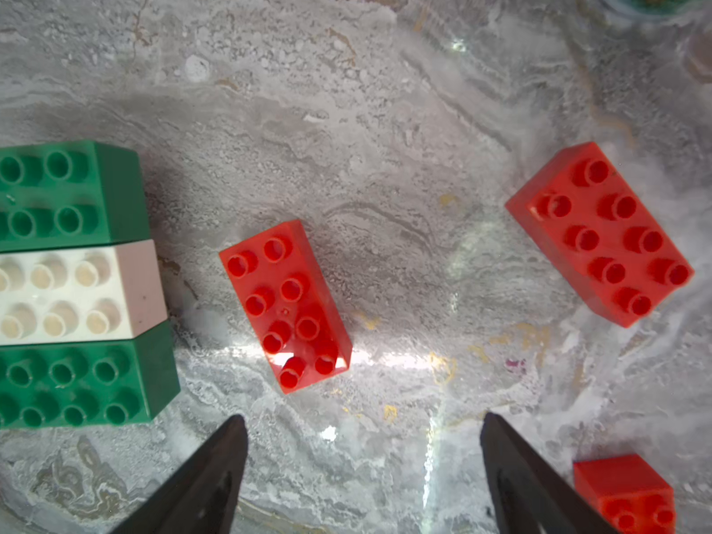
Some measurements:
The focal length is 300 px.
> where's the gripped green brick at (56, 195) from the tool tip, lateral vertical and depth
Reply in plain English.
102 mm to the left, 62 mm up and 35 mm forward in the gripper frame.
